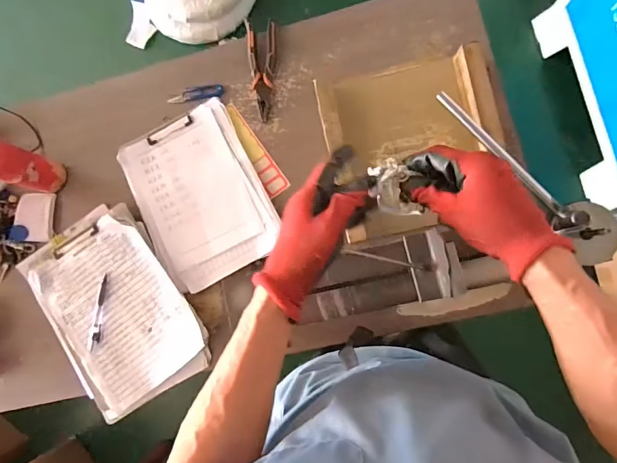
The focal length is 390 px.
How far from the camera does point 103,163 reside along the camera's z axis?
90.3cm

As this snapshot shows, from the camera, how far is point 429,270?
61.6 cm

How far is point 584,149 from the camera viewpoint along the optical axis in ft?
4.032

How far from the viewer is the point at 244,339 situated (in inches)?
14.04

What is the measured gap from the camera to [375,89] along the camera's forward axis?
0.730m

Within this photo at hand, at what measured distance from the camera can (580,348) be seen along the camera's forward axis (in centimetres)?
33.1

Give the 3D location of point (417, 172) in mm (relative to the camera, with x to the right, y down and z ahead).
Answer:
(107, -58, 389)

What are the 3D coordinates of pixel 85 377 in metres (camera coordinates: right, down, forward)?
(-0.396, 0.258, 0.678)

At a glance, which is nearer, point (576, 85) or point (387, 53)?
point (387, 53)

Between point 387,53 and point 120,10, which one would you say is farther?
point 120,10

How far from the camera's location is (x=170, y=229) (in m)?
0.698

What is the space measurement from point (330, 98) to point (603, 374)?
510mm

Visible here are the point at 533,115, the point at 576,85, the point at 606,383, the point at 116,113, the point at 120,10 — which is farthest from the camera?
the point at 120,10

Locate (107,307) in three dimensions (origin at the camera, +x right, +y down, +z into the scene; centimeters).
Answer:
(-35.9, 13.5, 68.4)

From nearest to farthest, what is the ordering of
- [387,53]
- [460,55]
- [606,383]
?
1. [606,383]
2. [460,55]
3. [387,53]

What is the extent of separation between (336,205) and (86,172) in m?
0.761

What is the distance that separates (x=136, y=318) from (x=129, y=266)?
0.304 feet

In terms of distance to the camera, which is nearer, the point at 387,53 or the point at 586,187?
the point at 387,53

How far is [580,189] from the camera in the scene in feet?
4.115

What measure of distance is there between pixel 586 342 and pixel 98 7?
2.406 metres

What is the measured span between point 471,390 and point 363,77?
55.7 cm

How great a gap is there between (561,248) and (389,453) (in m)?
0.210

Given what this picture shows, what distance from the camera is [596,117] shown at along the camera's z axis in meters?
1.148
